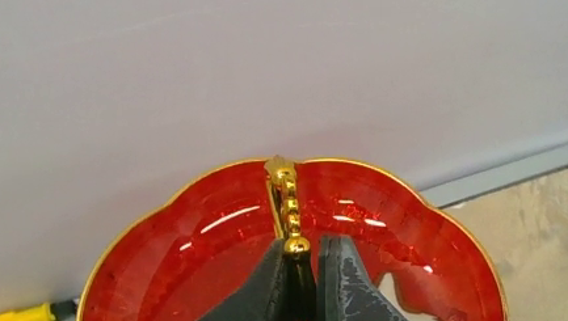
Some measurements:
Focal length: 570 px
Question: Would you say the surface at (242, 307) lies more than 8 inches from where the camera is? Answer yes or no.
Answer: No

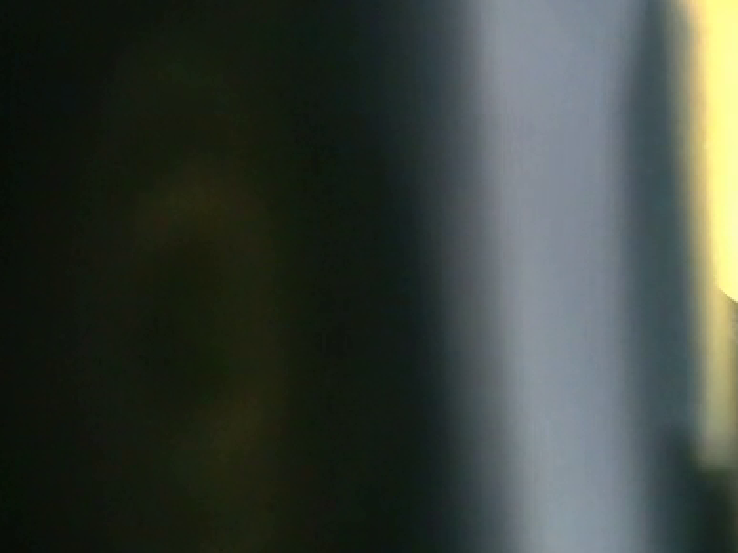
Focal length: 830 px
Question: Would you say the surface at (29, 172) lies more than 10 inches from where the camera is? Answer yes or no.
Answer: No

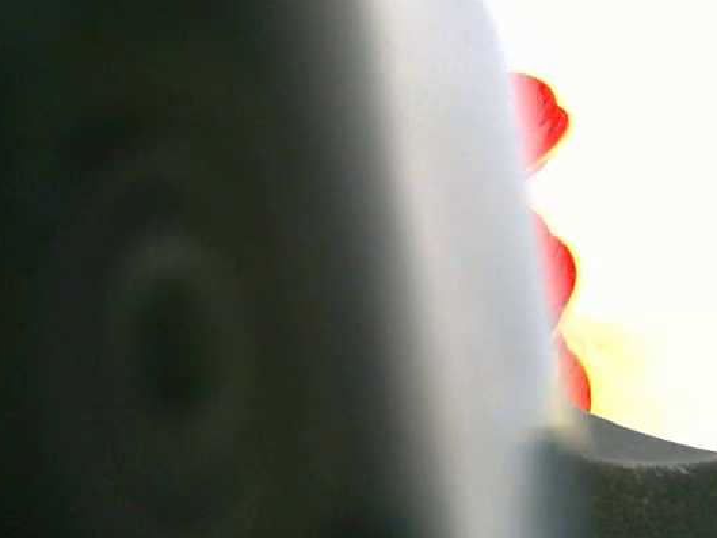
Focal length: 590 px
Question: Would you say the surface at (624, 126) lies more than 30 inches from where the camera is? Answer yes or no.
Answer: No

